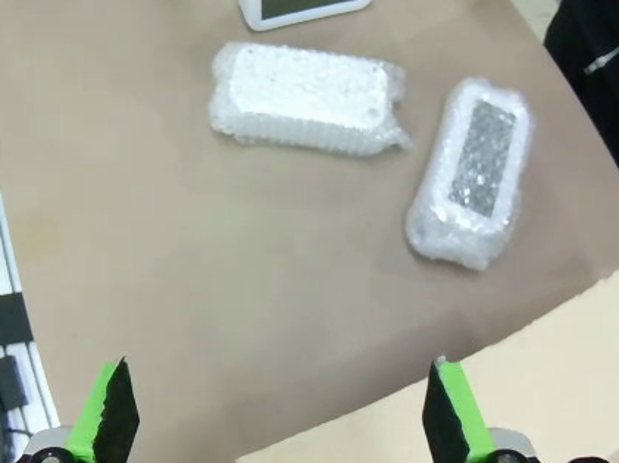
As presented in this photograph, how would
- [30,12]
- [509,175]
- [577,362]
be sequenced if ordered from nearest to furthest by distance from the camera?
[577,362]
[509,175]
[30,12]

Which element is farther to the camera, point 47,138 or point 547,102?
point 547,102

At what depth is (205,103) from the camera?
0.489 m

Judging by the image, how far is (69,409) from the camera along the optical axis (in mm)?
393

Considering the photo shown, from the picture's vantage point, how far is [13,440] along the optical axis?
49.9 cm

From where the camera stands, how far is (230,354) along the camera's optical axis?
0.421 metres

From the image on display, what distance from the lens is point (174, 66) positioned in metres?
0.499

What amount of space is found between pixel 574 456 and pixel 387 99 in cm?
32.0

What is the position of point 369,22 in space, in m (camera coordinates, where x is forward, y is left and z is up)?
(0.535, -0.068, 0.220)

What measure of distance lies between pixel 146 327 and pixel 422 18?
0.424 meters

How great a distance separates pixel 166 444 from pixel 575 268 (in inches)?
15.78

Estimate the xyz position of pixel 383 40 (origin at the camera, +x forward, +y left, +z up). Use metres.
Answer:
(0.530, -0.080, 0.198)

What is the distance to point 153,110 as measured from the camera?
483 millimetres

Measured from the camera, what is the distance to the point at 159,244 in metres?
0.443

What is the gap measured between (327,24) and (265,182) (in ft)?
0.634

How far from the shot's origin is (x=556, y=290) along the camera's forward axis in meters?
0.463

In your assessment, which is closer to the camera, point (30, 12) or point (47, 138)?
point (47, 138)

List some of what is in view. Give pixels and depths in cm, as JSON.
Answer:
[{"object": "open cardboard box", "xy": [572, 371], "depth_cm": 32.0}]
